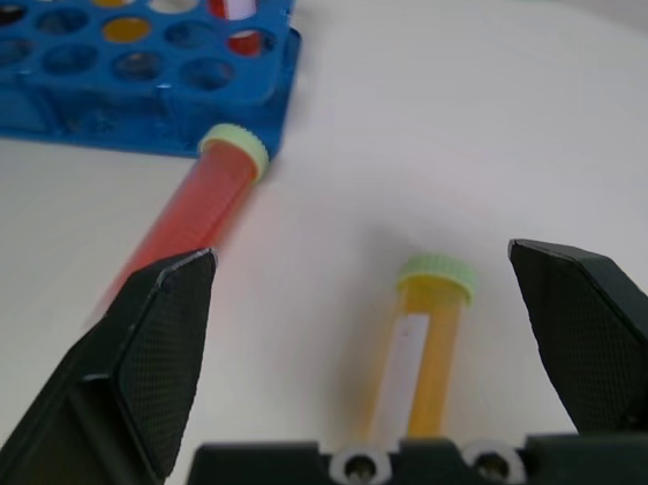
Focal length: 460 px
the depth at the spot at pixel (617,379)?
Answer: 67 mm
Quick one: the spot at pixel (258,232) nearer the lens than the spot at pixel (126,394)? True or false?
Answer: False
hey which is further back, the spot at pixel (221,5) or the spot at pixel (603,363)
Answer: The spot at pixel (221,5)
Please give distance of the spot at pixel (269,149) from the spot at pixel (221,5).
Answer: 86 mm
Tell me the distance between the camera and the spot at pixel (269,149).
Answer: 254 mm
